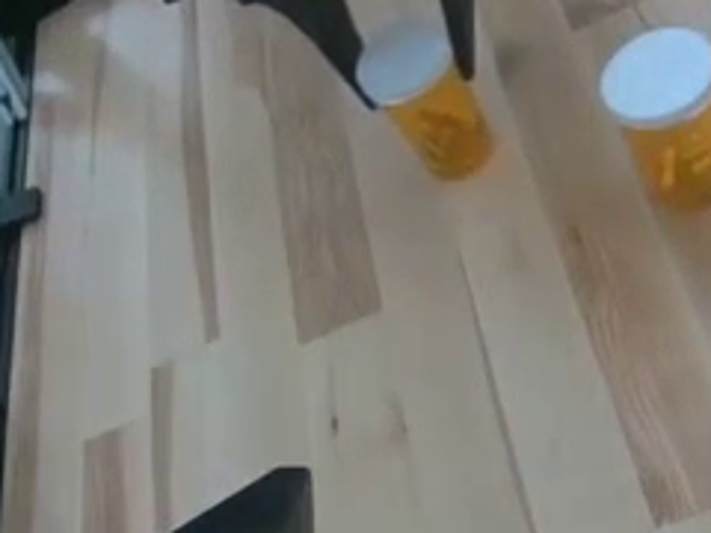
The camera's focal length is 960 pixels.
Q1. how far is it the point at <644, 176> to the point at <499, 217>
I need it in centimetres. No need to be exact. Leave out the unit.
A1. 7

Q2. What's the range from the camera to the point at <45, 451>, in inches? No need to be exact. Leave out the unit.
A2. 20

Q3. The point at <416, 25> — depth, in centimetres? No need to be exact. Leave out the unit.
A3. 44

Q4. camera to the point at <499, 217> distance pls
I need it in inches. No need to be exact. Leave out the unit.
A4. 18

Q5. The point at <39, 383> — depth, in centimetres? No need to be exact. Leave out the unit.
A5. 55

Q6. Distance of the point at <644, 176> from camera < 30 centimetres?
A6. No.

